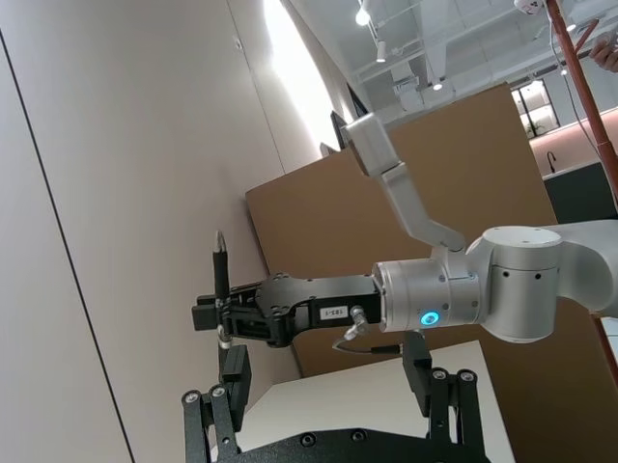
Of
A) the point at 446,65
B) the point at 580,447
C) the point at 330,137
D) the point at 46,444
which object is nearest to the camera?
the point at 46,444

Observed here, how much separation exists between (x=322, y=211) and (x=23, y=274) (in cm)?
65.7

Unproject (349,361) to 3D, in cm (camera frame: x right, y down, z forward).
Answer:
(10.4, 36.4, 102.4)

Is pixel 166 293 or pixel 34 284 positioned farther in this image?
pixel 166 293

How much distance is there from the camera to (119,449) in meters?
0.54

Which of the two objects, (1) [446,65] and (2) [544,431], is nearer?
(2) [544,431]

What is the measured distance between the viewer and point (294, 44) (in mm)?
2324

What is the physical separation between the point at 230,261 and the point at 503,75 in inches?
162.64

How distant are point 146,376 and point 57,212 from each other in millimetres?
295

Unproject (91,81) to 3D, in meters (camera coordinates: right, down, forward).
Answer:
(-0.414, -0.274, 0.713)

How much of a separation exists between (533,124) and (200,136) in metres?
3.97

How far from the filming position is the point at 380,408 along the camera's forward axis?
2.351 ft

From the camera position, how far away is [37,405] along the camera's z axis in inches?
18.34

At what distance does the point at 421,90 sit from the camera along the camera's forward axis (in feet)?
14.04

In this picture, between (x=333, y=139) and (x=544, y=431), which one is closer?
(x=544, y=431)

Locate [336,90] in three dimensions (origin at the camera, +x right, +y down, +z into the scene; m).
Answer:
(0.225, -1.182, 3.297)

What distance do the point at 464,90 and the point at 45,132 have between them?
4.33 metres

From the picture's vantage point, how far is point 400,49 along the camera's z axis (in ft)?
12.87

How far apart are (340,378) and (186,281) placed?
0.43 m

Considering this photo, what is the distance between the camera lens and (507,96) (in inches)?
32.56

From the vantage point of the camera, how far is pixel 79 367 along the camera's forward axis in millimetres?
527

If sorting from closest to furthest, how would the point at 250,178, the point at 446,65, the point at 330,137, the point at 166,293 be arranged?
the point at 166,293, the point at 250,178, the point at 330,137, the point at 446,65

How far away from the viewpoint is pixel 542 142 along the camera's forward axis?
11.857ft
